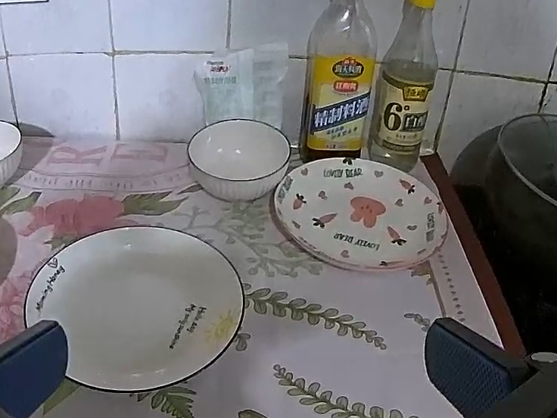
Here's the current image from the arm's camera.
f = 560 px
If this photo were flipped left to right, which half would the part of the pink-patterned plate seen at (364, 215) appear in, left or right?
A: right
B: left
B
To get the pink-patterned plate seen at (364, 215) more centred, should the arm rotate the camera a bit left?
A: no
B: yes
A
